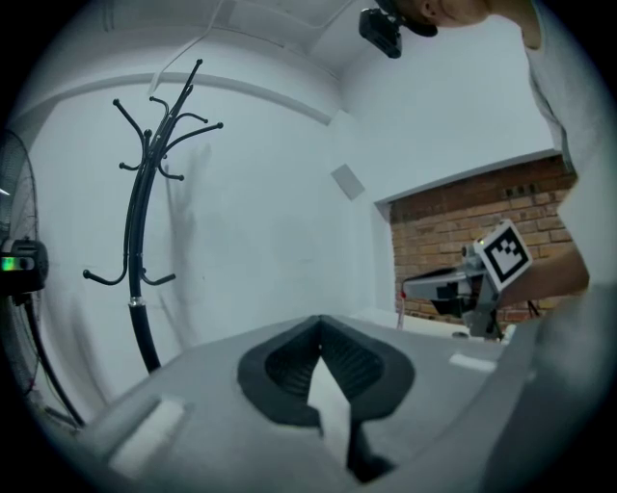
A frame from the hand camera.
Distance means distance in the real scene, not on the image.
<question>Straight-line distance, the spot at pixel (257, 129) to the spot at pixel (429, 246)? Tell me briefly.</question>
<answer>45.9 inches or so.</answer>
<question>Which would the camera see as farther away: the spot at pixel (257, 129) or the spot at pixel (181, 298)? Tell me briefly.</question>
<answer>the spot at pixel (257, 129)</answer>
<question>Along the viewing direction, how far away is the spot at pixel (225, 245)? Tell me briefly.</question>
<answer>Roughly 21.3 inches.</answer>
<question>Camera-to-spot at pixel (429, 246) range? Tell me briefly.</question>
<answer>27.3 inches, roughly.</answer>
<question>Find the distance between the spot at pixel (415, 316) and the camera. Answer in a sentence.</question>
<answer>Its depth is about 28.5 inches.</answer>
